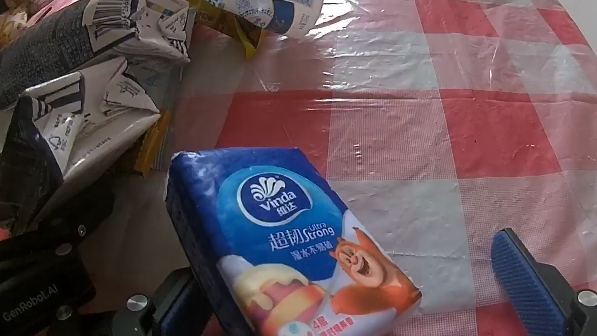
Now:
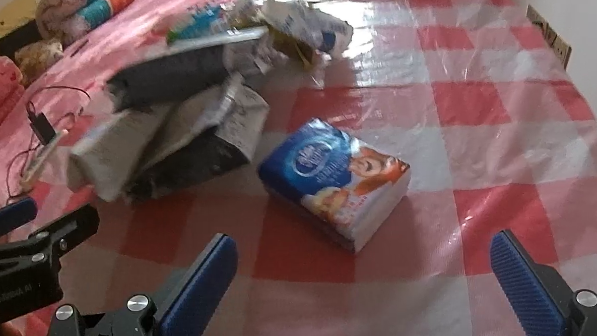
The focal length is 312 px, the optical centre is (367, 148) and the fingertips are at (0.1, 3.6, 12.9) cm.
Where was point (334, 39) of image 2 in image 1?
[292, 12]
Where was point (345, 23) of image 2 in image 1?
out of view
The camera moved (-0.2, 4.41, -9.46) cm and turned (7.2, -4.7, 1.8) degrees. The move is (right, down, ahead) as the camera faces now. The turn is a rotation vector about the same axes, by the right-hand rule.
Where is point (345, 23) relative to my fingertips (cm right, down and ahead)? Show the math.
In image 1: out of view, so can't triangulate
Estimated depth ≈ 28.2 cm
Right of the camera ≈ -2.0 cm
Down from the camera ≈ -12.0 cm
Offset = (right, down, depth) - fingertips = (-2.0, -12.0, 28.2) - (0.1, 3.6, 12.9) = (-2.1, -15.6, 15.3) cm
Between the fingers? no
